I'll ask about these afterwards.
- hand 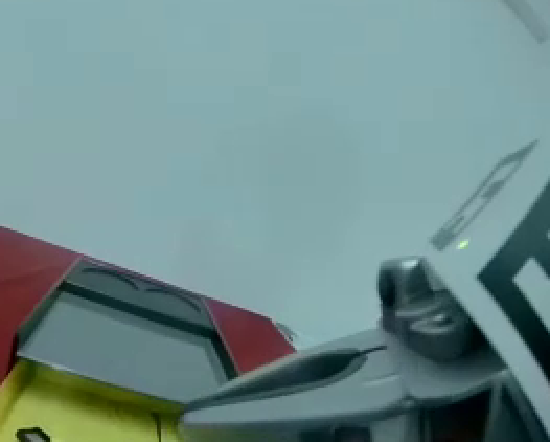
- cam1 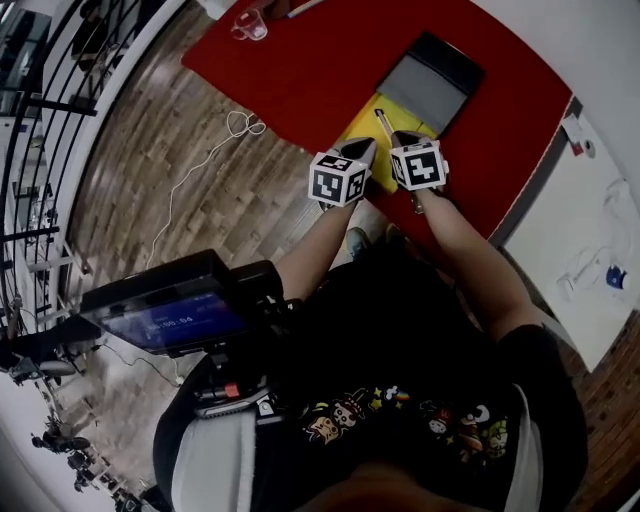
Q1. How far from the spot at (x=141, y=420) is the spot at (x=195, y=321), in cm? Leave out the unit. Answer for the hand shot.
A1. 15.1

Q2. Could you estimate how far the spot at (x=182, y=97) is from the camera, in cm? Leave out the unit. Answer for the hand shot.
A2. 74.7

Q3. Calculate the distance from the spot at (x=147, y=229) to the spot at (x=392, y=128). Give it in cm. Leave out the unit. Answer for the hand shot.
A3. 72.3

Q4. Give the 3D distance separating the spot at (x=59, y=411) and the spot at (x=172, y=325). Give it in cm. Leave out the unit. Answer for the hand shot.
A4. 17.7

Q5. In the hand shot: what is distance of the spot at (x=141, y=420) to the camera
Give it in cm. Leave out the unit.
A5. 24.4

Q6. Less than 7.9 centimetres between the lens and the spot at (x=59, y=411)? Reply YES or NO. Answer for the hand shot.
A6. NO

